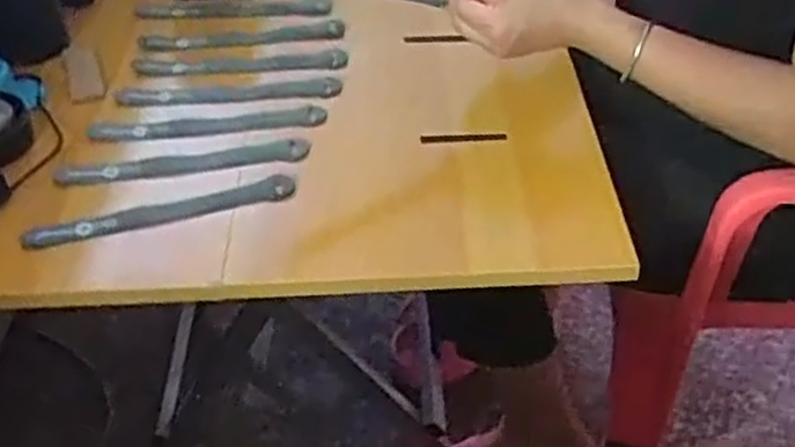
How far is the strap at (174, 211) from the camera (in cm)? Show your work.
Edge pixels: (19, 239), (296, 184)
Physical size ≈ 21.5 cm
Size in pixels = sqrt((296 - 19)^2 + (239 - 184)^2) = 282 px
Focal length ≈ 860 px
Depth = focal length * physical size / size in pixels = 860 * 21.5 / 282 = 65.6 cm
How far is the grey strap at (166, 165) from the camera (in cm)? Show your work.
Edge pixels: (54, 179), (310, 147)
Physical size ≈ 20.9 cm
Size in pixels = sqrt((310 - 54)^2 + (179 - 147)^2) = 258 px
Depth = focal length * physical size / size in pixels = 860 * 20.9 / 258 = 69.7 cm
